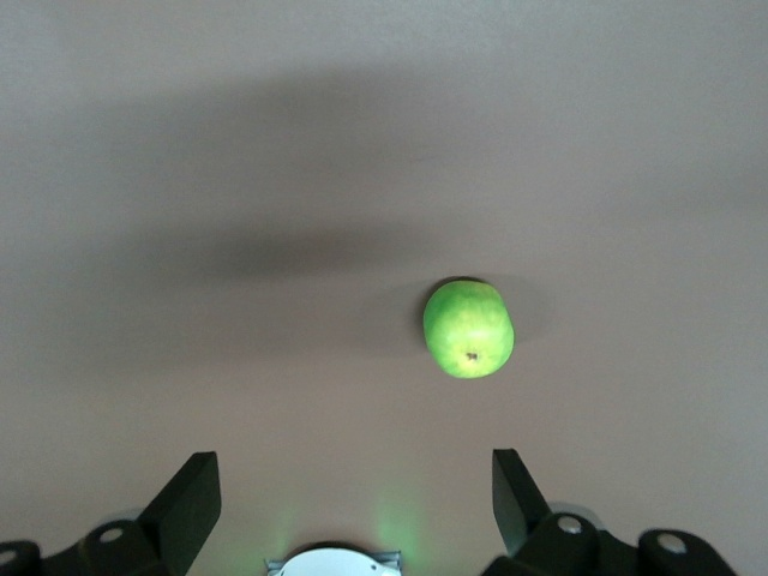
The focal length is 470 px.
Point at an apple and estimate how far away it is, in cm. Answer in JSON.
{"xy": [468, 328], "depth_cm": 37.6}
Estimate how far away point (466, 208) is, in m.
0.39
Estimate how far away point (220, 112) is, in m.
0.35
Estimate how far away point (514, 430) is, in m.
0.52
